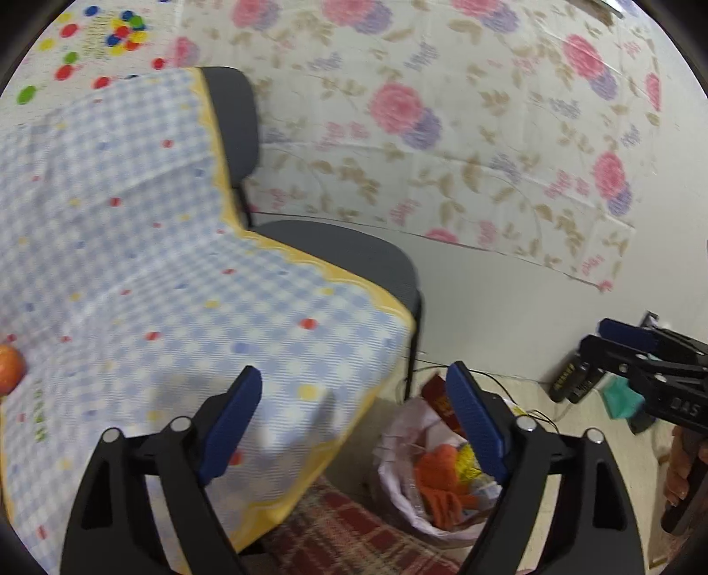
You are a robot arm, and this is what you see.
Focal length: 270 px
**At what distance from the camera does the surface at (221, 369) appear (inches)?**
8.5 inches

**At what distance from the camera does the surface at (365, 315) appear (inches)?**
11.3 inches

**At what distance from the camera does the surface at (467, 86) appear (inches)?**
14.5 inches

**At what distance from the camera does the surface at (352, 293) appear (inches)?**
12.3 inches

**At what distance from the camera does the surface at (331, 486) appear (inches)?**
10.8 inches

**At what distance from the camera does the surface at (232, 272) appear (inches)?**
13.9 inches

